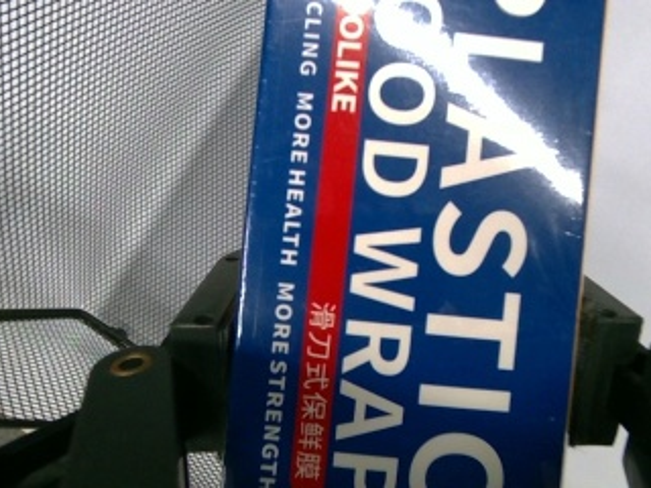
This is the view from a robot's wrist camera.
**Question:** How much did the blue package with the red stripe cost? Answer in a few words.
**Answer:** Can't tell from the photo

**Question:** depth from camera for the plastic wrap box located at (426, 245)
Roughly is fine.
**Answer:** About 6 cm

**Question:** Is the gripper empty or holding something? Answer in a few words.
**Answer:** Holding something

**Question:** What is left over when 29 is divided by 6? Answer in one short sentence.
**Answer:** The remainder is 5.

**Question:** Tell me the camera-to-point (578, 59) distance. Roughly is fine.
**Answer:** About 6 cm

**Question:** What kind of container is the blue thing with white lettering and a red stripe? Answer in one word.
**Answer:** Box

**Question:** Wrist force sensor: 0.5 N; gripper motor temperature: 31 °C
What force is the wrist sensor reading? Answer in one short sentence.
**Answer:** The wrist sensor is reading a force of 0.5 N.

